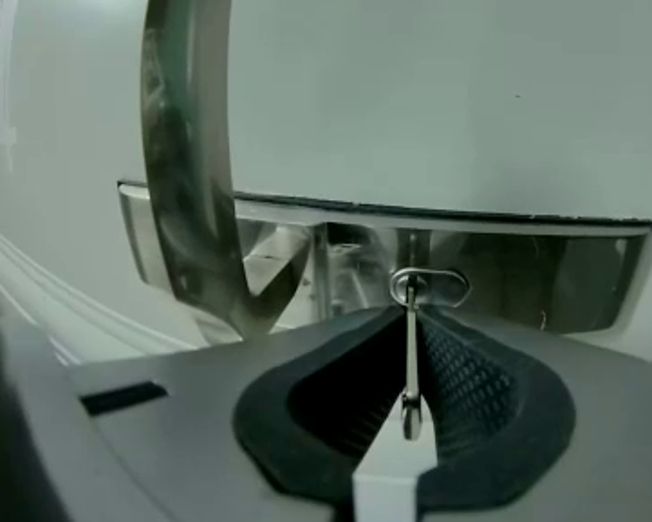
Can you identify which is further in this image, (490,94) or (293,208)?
(293,208)

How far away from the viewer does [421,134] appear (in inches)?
3.96

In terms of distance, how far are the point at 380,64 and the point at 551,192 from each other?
3.90 inches

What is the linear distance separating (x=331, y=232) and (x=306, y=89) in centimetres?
6.5

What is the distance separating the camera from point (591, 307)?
0.114 meters

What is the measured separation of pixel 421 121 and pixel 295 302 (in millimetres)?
109

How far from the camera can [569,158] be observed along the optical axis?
8.3cm

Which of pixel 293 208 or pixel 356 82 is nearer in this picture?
pixel 356 82

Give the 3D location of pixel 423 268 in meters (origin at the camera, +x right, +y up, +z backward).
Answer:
(0.044, -0.005, -0.123)

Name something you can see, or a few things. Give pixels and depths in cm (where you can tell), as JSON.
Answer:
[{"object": "keyhole cylinder", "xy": [430, 286], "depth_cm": 12.7}, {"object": "plate", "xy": [562, 268], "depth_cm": 10.6}, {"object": "thin metal key", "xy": [412, 358]}]

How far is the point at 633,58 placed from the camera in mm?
47

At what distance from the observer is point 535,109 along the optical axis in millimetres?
78

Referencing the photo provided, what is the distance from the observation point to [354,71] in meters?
0.096

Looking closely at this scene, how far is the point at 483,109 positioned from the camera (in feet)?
0.284

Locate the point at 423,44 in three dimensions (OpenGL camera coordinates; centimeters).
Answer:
(3.4, 8.6, -8.1)

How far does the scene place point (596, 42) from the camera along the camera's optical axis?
0.169 feet

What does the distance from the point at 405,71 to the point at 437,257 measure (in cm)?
8.4
